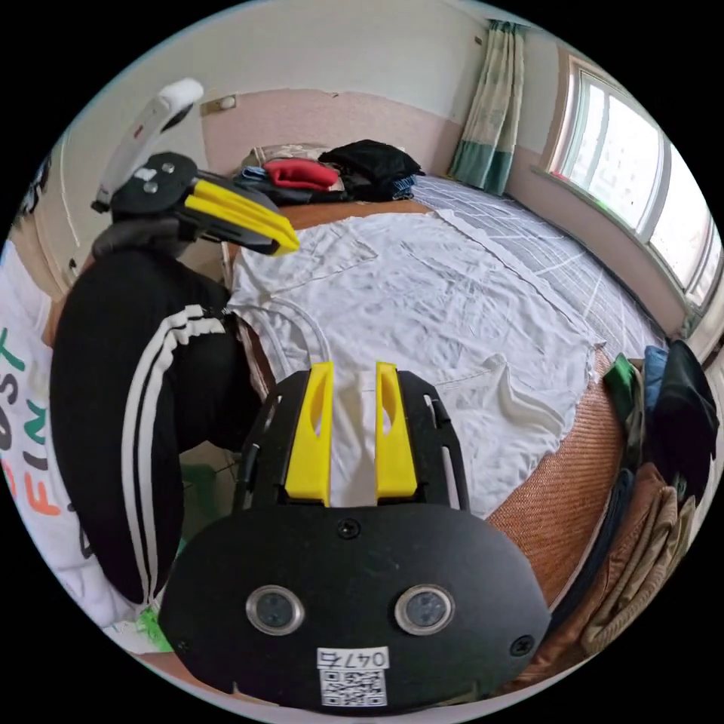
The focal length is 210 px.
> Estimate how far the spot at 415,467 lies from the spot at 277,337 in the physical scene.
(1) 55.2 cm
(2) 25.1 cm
2
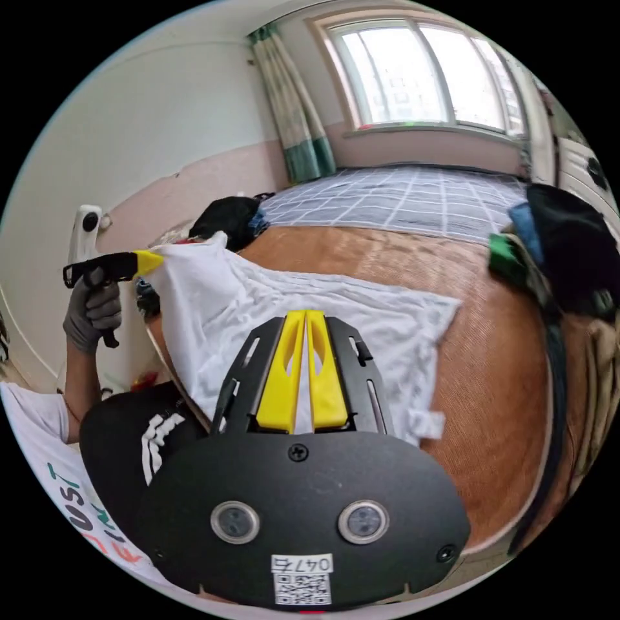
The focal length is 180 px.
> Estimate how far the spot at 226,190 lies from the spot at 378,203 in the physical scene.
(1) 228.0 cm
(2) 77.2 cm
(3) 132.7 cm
3
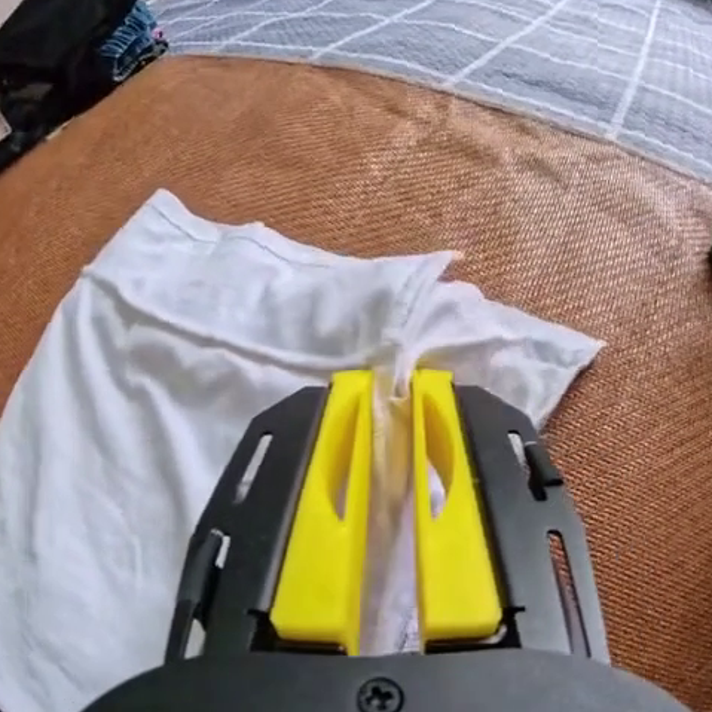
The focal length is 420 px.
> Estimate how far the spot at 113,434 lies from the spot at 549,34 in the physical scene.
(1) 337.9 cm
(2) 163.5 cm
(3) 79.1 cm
3
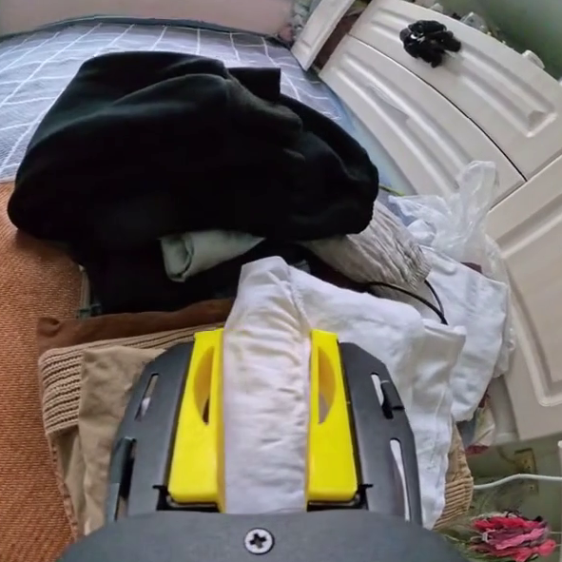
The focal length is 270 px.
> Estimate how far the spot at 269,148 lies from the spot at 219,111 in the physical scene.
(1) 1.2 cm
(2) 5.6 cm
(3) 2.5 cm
2
